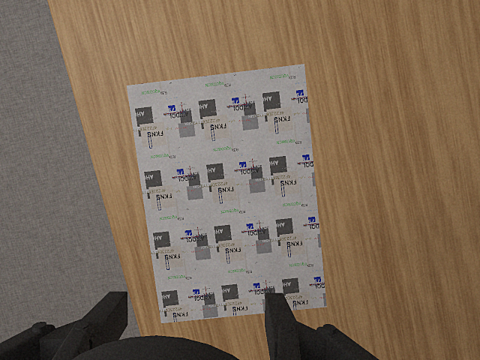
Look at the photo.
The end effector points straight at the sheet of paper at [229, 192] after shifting 1.0 centimeters right and 1.7 centimeters up.
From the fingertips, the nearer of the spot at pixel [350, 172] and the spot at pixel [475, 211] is the spot at pixel [350, 172].
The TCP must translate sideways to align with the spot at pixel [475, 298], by 31.4 centimeters right.
